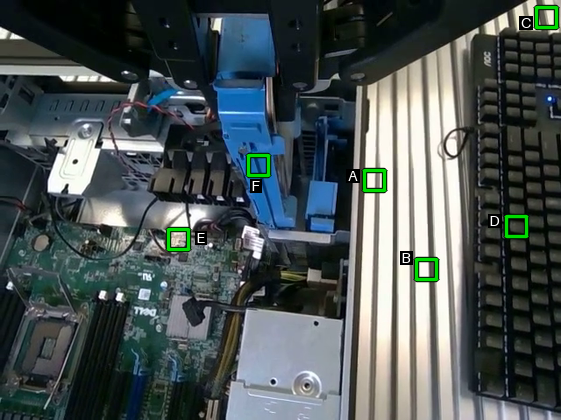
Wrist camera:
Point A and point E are 24.8 cm apart.
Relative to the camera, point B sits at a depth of 38.7 cm.
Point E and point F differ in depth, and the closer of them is point F.
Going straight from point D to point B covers 10.1 cm.
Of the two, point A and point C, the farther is point C.
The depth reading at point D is 35.8 cm.
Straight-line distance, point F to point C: 58.9 cm.
